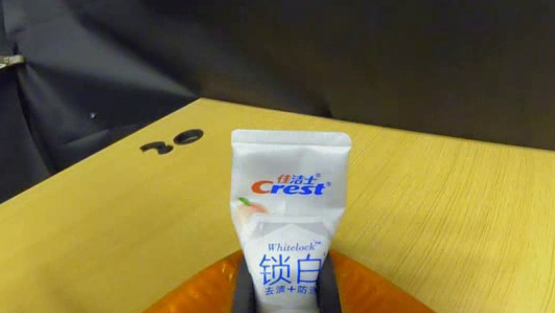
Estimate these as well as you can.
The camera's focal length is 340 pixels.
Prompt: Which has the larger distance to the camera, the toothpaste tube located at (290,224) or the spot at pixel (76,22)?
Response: The spot at pixel (76,22).

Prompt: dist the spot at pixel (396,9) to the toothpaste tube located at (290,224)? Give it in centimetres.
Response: 30.6 centimetres.

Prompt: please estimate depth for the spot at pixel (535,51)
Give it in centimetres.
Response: 25.2 centimetres.

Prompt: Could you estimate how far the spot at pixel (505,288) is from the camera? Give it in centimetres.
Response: 20.2 centimetres.

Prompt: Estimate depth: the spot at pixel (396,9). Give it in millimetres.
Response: 317 millimetres.

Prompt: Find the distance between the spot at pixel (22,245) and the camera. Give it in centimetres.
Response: 33.4 centimetres.

